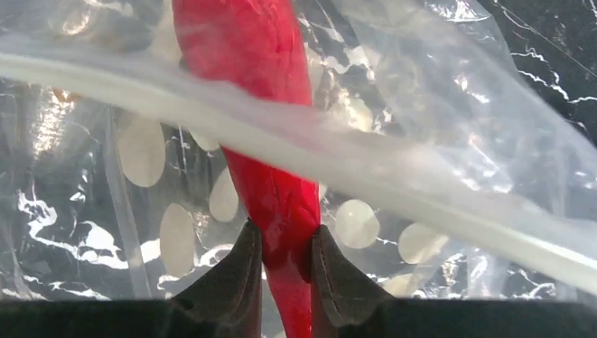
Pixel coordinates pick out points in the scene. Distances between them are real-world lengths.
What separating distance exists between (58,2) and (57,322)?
0.190m

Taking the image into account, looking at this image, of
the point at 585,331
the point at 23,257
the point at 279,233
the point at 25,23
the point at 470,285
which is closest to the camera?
the point at 585,331

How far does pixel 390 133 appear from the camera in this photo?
236 millimetres

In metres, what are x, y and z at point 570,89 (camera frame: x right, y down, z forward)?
(0.187, -0.055, 0.270)

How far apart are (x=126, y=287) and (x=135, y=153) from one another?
0.079 meters

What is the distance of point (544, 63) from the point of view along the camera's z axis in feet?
0.846

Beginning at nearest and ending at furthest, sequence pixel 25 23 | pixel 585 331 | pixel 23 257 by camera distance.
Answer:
pixel 585 331 → pixel 25 23 → pixel 23 257

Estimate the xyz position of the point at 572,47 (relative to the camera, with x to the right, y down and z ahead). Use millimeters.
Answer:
(181, -80, 261)

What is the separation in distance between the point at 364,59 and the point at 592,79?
0.175 metres

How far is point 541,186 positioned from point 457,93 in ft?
0.305

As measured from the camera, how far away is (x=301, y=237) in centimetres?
12.5

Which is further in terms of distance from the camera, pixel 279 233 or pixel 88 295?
pixel 88 295

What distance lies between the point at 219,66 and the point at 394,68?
5.96 inches

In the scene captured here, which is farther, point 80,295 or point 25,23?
point 80,295

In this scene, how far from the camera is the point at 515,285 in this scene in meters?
0.307

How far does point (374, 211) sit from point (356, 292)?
0.173m

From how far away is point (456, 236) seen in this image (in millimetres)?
268

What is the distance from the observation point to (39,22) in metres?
0.176

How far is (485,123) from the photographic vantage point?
249 millimetres

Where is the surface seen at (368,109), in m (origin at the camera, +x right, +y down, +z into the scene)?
(0.041, -0.035, 0.231)

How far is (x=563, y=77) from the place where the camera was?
0.265 meters

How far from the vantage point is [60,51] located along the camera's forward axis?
0.181 meters

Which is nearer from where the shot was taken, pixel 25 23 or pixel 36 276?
pixel 25 23
